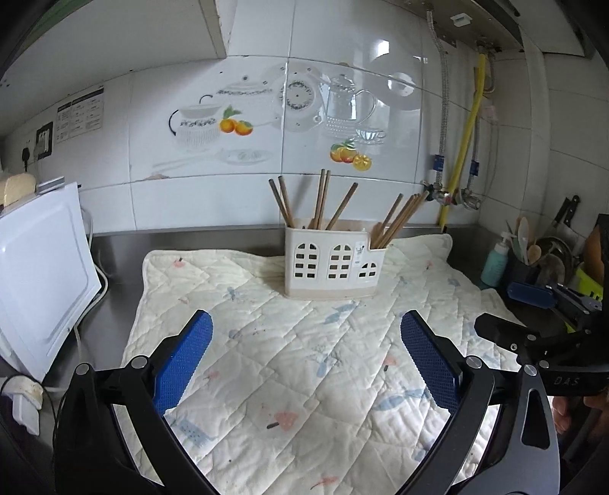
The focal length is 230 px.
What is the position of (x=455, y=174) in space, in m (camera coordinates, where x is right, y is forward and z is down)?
(0.402, 0.520, -0.192)

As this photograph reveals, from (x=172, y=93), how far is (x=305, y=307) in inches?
19.45

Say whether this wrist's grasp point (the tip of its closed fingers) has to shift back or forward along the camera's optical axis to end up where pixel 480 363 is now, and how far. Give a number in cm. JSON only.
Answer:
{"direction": "back", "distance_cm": 7.0}

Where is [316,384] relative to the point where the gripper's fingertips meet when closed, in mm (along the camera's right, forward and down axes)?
(13, 137, 145)

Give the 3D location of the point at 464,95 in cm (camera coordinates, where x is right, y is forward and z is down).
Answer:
(45.6, 45.4, -43.6)

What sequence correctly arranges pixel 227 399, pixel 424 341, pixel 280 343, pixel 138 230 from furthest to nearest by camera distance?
pixel 138 230 → pixel 280 343 → pixel 227 399 → pixel 424 341

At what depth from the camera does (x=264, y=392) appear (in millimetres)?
249

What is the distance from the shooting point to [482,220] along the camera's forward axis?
0.621 metres

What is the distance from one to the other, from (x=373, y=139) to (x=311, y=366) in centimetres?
45.8

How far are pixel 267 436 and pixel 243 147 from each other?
0.465 metres

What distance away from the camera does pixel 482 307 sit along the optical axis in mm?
411

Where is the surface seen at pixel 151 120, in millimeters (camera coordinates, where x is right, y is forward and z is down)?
(-307, 340, -248)

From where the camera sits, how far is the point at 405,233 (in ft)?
1.829

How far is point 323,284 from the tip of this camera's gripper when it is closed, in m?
0.309

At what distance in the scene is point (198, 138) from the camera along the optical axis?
15.14 inches

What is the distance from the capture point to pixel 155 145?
36.4cm

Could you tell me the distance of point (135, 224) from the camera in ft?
1.359

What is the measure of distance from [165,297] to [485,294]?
0.716 m

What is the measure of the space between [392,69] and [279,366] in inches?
24.69

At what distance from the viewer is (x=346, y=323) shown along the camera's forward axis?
0.388 meters

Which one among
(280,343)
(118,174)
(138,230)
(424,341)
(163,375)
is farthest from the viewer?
(138,230)

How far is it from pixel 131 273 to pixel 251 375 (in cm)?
38.8

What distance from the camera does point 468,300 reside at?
0.439 m

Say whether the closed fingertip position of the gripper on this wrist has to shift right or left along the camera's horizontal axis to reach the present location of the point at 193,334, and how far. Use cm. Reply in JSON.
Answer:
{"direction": "left", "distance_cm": 4.9}

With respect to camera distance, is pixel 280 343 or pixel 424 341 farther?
pixel 280 343

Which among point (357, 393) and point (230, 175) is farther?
point (230, 175)

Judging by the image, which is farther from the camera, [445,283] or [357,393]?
[445,283]
